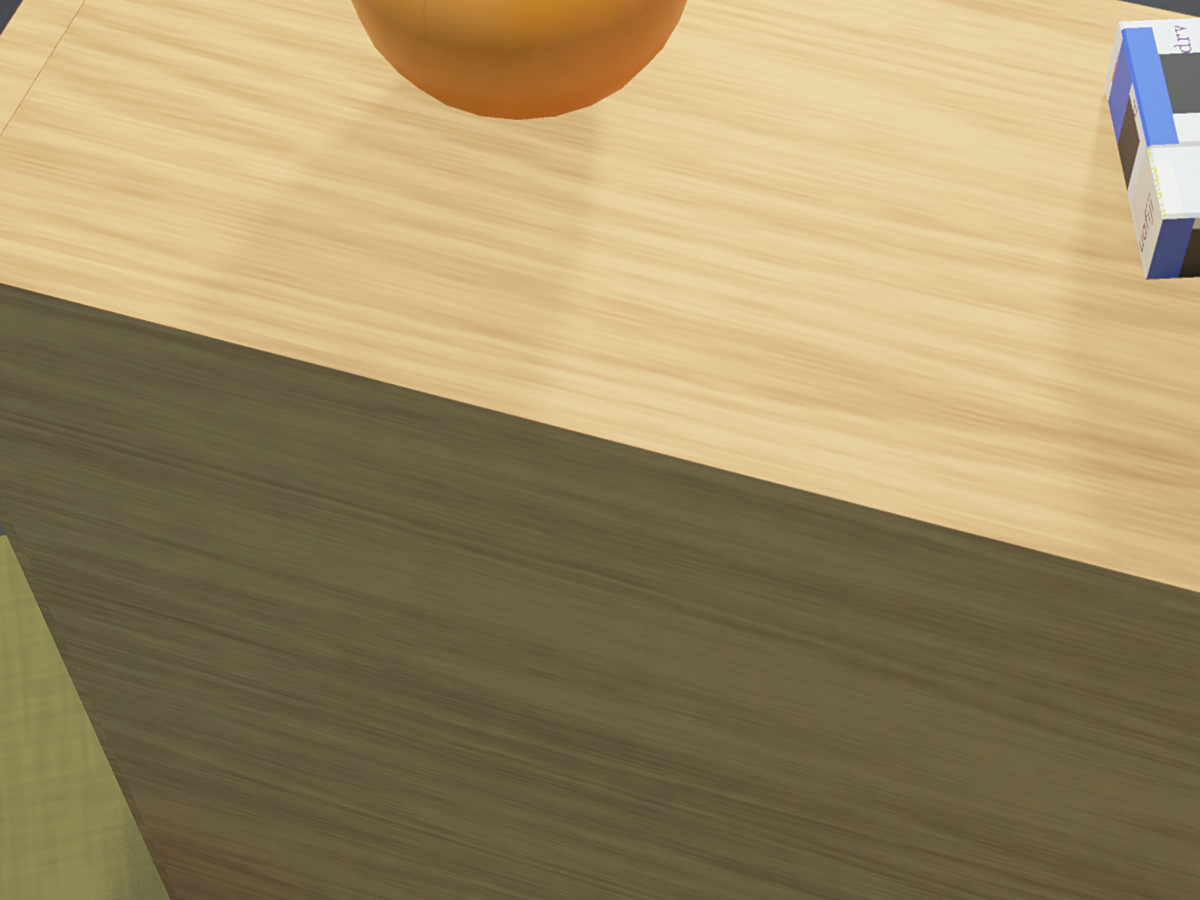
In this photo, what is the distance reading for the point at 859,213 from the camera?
0.55 metres

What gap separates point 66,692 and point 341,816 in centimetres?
26.5

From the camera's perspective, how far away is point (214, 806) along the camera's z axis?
0.77 m

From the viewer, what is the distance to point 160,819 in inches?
31.55

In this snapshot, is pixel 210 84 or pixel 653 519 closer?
pixel 653 519

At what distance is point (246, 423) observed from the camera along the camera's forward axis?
55.8 centimetres

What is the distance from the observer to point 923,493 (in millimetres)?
503

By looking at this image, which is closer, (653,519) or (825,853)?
(653,519)

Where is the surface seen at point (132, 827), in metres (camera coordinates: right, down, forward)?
(-0.189, 0.153, 0.934)

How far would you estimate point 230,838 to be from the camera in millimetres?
794

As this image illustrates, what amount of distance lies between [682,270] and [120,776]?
34.7cm

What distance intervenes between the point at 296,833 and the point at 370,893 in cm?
4.1

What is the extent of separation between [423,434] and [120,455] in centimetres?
10.0

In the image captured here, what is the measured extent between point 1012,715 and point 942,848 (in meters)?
0.08

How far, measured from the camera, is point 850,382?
520 millimetres

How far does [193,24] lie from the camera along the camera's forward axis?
587 millimetres

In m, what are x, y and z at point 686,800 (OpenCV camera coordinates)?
(0.024, 0.099, 0.652)

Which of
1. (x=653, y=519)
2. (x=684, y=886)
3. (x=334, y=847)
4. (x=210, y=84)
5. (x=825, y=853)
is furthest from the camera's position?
(x=334, y=847)

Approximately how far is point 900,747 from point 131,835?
0.44 m

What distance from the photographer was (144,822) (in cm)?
80.9

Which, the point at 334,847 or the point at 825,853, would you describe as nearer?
the point at 825,853

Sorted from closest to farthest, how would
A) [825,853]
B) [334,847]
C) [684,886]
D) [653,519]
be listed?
[653,519] → [825,853] → [684,886] → [334,847]

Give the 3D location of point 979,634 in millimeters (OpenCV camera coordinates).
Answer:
(87, 42, 529)
